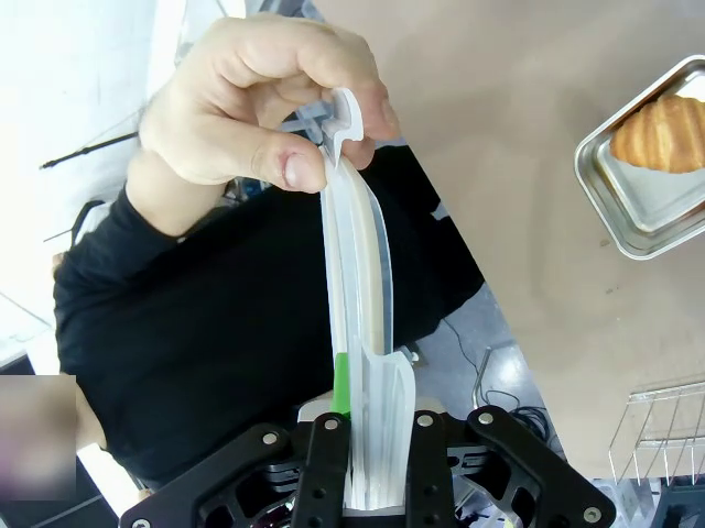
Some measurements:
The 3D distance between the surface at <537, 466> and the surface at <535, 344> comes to 0.49 meters.
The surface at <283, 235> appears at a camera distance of 0.55 meters.
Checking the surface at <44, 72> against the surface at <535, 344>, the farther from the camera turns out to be the surface at <44, 72>.
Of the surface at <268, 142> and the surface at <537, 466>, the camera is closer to the surface at <537, 466>.
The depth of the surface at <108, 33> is 1.41 meters.
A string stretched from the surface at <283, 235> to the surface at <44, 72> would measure 1.84 meters.
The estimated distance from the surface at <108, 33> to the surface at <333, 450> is 2.09 meters.
